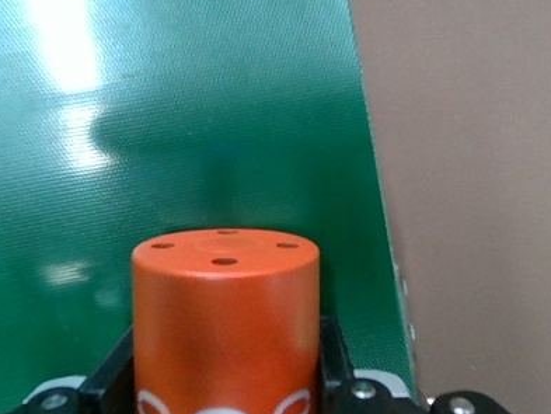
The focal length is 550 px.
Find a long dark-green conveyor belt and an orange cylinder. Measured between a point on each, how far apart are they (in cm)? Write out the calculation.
Long dark-green conveyor belt: pixel (84, 35), depth ~ 15.0 cm
Orange cylinder: pixel (227, 296), depth ~ 11.1 cm
Gap in the image plane ~ 7.4 cm
Depth gap = 15.0 - 11.1 = 3.9 cm
Distance = sqrt(gap in the image plane**2 + depth gap**2) = sqrt(7.4**2 + 3.9**2) = 8.4 cm
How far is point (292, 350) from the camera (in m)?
0.119
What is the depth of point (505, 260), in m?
0.237
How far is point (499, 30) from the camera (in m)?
0.235
